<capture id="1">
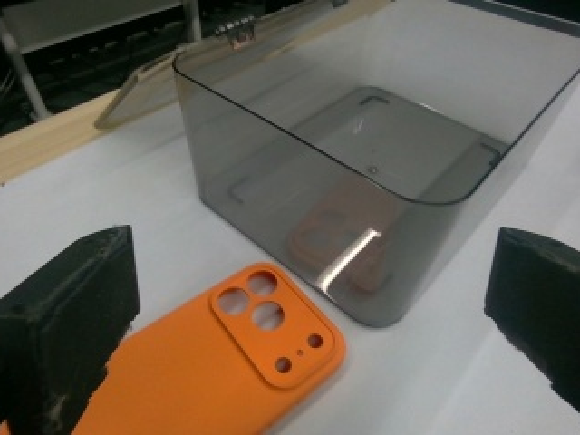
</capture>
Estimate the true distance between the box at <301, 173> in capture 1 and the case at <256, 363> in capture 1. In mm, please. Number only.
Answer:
92
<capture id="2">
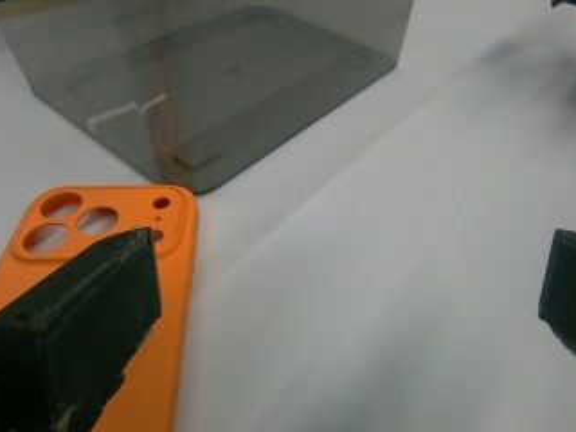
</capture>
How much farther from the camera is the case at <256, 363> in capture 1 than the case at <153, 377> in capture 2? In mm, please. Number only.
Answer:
50
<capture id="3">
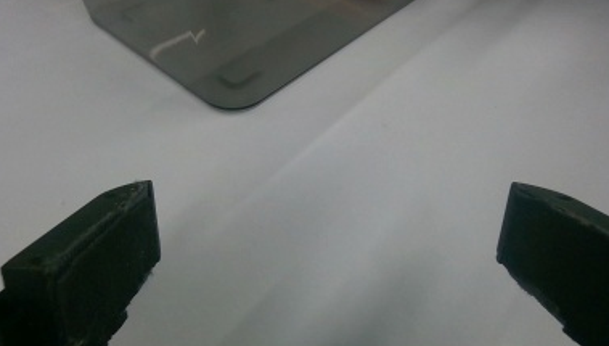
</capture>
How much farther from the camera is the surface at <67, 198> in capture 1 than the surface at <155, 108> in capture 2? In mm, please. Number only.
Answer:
107
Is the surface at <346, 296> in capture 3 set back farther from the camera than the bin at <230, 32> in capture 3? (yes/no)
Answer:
No.
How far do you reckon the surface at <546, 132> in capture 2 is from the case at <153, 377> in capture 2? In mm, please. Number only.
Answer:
283
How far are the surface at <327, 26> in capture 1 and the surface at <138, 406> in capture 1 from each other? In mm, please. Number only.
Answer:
292
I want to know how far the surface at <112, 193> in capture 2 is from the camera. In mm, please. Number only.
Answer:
187
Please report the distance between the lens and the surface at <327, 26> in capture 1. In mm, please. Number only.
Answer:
313
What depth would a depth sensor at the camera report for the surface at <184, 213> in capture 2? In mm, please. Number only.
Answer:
181
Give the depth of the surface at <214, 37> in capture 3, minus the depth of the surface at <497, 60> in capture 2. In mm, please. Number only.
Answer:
-91
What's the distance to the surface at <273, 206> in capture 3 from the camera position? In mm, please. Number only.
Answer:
160
